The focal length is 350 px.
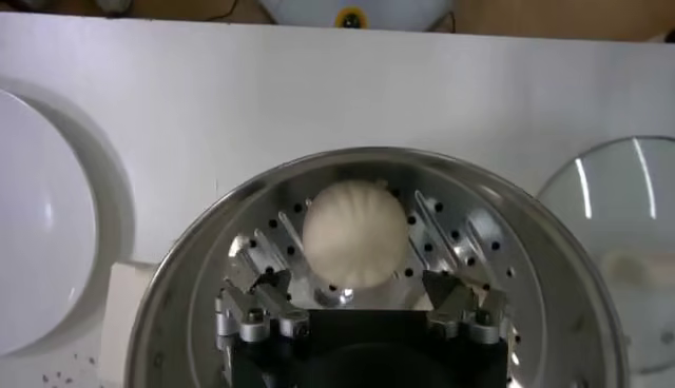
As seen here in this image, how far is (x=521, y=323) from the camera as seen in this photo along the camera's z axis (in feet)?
0.892

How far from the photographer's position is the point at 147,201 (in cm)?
41.1

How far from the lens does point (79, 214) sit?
399 mm

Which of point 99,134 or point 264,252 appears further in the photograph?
point 99,134

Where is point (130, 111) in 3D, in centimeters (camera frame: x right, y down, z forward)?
(-24.6, -9.8, 40.0)

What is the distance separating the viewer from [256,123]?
403 millimetres

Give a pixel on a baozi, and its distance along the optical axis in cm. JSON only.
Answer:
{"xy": [355, 232], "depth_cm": 22.0}

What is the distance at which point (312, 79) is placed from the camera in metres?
0.400

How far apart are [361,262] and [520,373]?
0.572 ft

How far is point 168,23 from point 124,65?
0.070 metres

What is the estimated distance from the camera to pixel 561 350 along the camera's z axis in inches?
9.77

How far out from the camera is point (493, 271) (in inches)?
10.59

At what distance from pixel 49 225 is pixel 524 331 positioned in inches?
20.34

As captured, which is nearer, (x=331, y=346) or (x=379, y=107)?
(x=331, y=346)

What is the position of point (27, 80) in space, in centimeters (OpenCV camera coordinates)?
(-36.1, -13.2, 39.5)

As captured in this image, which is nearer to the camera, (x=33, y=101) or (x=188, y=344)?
(x=188, y=344)

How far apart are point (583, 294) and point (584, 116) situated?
0.288 meters

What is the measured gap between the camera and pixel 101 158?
0.405 meters
